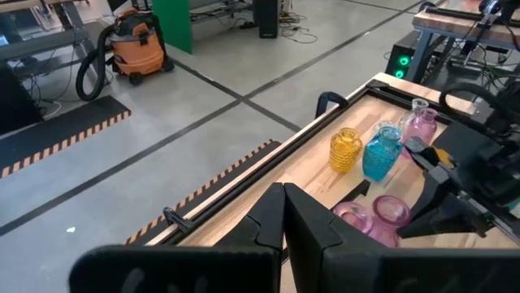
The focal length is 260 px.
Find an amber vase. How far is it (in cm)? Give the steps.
Location: (345, 142)
Edge pixels: (344, 172), (347, 127)
Apparent size = √((347 - 344)² + (172 - 127)²) = 45 px
Actual size ≈ 10.9 cm
Depth = focal length · actual size / apparent size = 260 · 10.9 / 45 = 63.0 cm
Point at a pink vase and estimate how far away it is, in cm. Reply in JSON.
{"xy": [391, 207], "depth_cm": 31.1}
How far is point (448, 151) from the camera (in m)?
0.250
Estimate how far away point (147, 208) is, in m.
1.612
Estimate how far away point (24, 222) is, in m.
1.550
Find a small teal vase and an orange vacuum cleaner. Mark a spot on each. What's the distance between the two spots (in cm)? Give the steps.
Small teal vase: at (383, 149), depth ≈ 56.3 cm
Orange vacuum cleaner: at (140, 59), depth ≈ 270.1 cm
Offset in the image plane ≈ 177.2 cm
Depth offset = 270.1 - 56.3 = 213.8 cm
Straight-line distance = √(offset in the image plane² + depth offset²) = √(177.2² + 213.8²) = 277.7 cm
